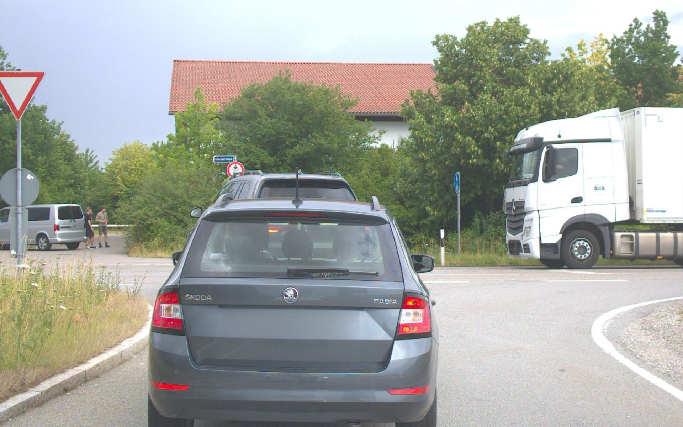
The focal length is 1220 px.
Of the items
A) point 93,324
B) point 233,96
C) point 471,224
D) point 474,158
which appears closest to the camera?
point 93,324

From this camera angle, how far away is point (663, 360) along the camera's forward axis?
12005mm

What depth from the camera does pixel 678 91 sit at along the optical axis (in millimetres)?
49155

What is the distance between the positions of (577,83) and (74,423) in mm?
35466

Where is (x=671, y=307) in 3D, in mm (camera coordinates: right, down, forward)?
(4658, 1371, 17109)

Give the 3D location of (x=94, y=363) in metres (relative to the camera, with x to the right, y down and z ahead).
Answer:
(-1.96, 1.22, 9.74)

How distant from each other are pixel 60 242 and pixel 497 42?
20.9 meters

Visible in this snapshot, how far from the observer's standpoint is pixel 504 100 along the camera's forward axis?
4047cm

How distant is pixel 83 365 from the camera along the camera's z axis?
9.61m

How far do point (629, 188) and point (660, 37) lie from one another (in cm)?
2315

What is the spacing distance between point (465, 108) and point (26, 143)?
22.2 meters

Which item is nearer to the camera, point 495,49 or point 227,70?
point 495,49

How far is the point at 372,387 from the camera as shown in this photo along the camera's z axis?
615 cm

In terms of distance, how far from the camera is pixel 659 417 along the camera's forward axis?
8.61 meters

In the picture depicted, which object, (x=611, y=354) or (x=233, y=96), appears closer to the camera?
(x=611, y=354)

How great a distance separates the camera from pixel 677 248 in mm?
30144

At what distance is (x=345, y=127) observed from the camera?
48927 millimetres

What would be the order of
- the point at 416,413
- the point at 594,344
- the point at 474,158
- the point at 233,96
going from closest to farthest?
the point at 416,413 → the point at 594,344 → the point at 474,158 → the point at 233,96

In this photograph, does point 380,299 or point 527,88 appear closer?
point 380,299

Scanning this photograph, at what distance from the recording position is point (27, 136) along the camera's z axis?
184 feet

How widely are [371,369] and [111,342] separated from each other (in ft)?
15.7

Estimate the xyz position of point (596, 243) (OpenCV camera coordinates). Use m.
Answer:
(6.32, 0.85, 30.01)

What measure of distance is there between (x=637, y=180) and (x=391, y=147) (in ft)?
64.6
